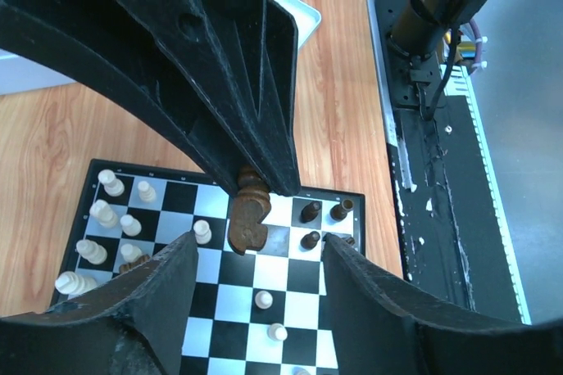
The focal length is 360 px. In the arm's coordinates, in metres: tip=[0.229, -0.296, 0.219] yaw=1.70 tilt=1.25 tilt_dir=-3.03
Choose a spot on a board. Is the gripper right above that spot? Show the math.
Board: pixel (236, 362)
Spot straight below the gripper: (260, 241)
Error right in the image ≈ -0.006 m
Error up in the image ≈ -0.061 m
Image right, in the arm's axes = (cos(yaw), sin(yaw)) = (cos(1.70), sin(1.70)) = (-0.129, 0.992)
Image up, in the arm's axes = (-sin(yaw), cos(yaw)) = (-0.992, -0.129)
Move = error right * image right + error up * image up = -0.006 * (-0.129, 0.992) + (-0.061) * (-0.992, -0.129) = (0.061, 0.002) m
Target = tip + move = (0.229, -0.296) + (0.061, 0.002) = (0.290, -0.294) m
Length of the move = sqrt(0.061^2 + 0.002^2) = 0.061 m
Lined up (within 0.02 m)? 0.061 >= 0.02, so no
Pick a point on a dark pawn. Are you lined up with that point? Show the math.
Dark pawn: pixel (311, 210)
Spot straight below the gripper: (260, 241)
Error right in the image ≈ 0.061 m
Error up in the image ≈ 0.076 m
Image right, in the arm's axes = (cos(yaw), sin(yaw)) = (cos(1.70), sin(1.70)) = (-0.129, 0.992)
Image up, in the arm's axes = (-sin(yaw), cos(yaw)) = (-0.992, -0.129)
Move = error right * image right + error up * image up = 0.061 * (-0.129, 0.992) + 0.076 * (-0.992, -0.129) = (-0.083, 0.051) m
Target = tip + move = (0.229, -0.296) + (-0.083, 0.051) = (0.146, -0.245) m
Length of the move = sqrt((-0.083)^2 + 0.051^2) = 0.097 m
Lined up (within 0.02 m)? 0.097 >= 0.02, so no
